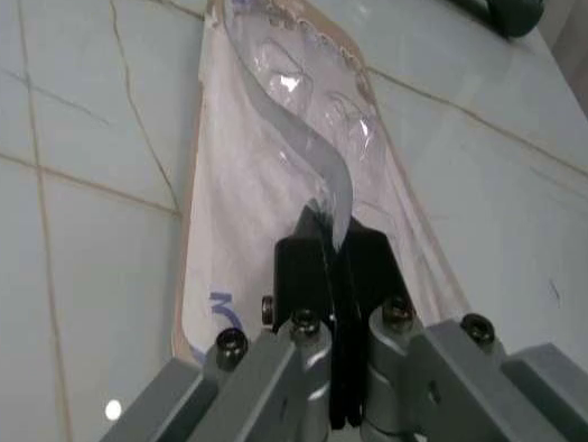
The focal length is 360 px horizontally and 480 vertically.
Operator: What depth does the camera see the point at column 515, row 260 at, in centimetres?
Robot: 17.4
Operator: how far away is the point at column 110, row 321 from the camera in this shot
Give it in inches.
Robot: 3.7
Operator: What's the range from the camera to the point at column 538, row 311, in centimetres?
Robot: 15.9
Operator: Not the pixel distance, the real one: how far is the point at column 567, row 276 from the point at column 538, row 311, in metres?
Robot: 0.039
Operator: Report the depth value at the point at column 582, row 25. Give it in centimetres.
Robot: 121.8
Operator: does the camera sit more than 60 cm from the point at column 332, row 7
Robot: no
